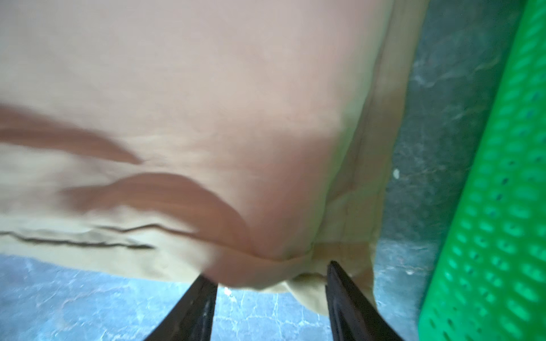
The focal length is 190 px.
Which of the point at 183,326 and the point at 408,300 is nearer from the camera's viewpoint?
the point at 183,326

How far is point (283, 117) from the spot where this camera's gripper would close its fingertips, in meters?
0.078

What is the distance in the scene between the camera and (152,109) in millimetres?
114

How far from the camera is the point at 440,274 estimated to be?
0.120m

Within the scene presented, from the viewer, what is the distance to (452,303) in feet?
0.348

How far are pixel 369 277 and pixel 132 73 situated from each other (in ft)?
0.601

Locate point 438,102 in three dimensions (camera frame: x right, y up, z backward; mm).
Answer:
(104, 36, -118)

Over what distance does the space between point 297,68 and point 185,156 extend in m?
0.078

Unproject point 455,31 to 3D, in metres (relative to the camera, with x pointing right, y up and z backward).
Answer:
(0.110, 0.075, -0.113)

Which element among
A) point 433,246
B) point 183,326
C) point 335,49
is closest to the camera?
point 183,326

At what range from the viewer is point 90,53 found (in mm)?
114

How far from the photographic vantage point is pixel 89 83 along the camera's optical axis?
0.115 metres

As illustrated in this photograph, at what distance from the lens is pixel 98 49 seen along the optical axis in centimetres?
11.4

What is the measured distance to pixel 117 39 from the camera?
0.370 feet

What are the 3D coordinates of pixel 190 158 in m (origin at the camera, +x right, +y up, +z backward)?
(-0.046, 0.004, -0.110)

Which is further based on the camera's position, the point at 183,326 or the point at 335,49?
the point at 335,49

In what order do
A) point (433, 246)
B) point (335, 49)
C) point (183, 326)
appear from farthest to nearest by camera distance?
point (433, 246) > point (335, 49) > point (183, 326)

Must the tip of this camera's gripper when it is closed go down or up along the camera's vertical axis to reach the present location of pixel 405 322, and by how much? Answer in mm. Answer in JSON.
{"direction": "down", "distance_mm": 52}

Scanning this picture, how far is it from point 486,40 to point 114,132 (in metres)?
0.226

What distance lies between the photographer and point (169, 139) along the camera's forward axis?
0.113 meters

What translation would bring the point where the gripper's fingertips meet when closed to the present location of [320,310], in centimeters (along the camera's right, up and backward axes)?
(3.1, -2.9, -1.8)

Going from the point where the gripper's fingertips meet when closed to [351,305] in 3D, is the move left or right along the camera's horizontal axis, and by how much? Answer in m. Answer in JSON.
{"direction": "right", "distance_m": 0.030}

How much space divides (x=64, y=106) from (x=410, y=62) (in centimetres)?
21.1

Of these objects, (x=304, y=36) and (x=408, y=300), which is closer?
(x=304, y=36)

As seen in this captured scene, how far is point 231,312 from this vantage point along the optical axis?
0.462ft

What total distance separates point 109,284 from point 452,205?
0.248 m

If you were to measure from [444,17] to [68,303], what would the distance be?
319 mm
